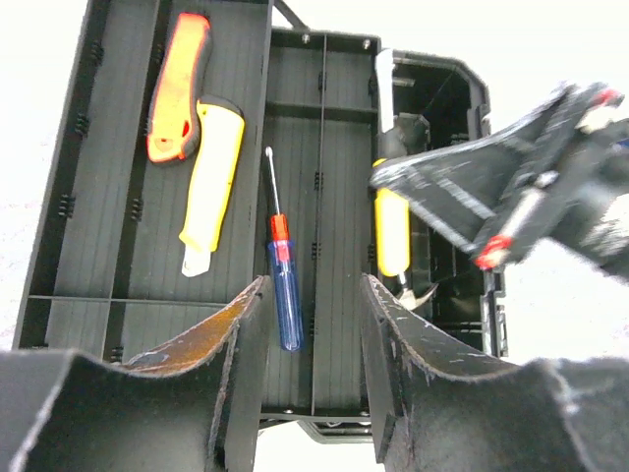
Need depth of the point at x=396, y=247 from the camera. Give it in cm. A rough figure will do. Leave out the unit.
27
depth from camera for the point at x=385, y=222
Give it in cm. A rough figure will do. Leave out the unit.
27
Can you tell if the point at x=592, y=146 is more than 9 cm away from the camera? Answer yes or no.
Yes
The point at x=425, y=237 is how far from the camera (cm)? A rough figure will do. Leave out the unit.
52
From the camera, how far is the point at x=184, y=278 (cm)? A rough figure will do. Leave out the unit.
30
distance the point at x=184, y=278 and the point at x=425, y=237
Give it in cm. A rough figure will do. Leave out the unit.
33
